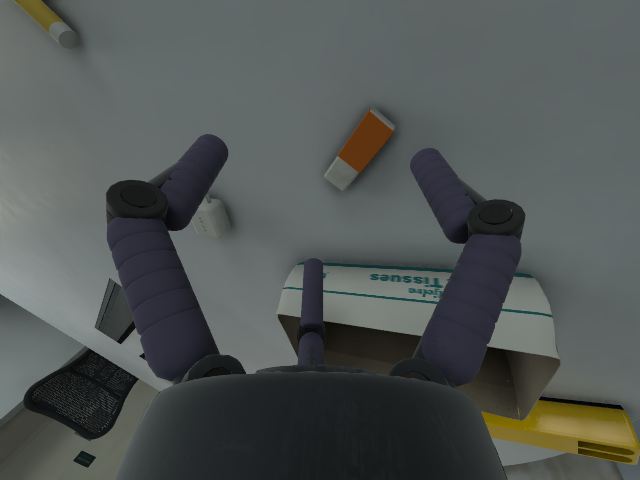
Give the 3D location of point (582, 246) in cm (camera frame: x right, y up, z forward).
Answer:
(19.7, -0.5, 17.3)

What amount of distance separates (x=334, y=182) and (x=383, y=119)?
5.9cm

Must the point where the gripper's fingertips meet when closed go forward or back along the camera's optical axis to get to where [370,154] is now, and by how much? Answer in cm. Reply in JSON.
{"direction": "forward", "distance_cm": 4.3}

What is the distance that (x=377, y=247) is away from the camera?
235mm

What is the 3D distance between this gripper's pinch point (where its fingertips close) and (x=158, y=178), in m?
0.074

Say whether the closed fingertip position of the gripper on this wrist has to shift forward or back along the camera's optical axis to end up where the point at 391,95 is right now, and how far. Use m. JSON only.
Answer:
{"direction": "forward", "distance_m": 0.028}

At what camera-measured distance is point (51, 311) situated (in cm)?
99.0

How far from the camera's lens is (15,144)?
0.334 metres

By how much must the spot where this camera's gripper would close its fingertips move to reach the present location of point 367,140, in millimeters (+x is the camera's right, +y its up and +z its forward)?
(35, 51, 38)

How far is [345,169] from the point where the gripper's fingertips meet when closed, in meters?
0.070

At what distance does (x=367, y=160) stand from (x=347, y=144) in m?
0.019

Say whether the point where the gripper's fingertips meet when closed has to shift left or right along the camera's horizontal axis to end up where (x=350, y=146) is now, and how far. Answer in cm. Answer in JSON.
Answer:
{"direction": "right", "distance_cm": 2.4}

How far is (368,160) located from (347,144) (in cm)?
2.0

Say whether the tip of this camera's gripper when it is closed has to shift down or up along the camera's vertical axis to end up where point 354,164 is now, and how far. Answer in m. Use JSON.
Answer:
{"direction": "up", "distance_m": 0.038}

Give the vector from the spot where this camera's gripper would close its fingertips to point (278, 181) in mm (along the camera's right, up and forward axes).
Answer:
(-39, 36, 98)

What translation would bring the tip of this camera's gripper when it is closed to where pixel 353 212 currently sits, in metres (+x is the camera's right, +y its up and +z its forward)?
(0.033, 0.005, 0.091)

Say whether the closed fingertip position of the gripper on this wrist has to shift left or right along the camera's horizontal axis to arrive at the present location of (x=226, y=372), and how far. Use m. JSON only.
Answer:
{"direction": "left", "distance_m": 0.019}

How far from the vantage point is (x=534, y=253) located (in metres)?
0.188

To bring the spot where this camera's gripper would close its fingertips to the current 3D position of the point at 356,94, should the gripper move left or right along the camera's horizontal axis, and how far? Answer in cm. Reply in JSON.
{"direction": "right", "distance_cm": 2.7}

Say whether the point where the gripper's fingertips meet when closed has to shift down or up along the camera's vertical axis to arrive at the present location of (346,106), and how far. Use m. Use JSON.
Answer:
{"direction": "up", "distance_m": 0.077}
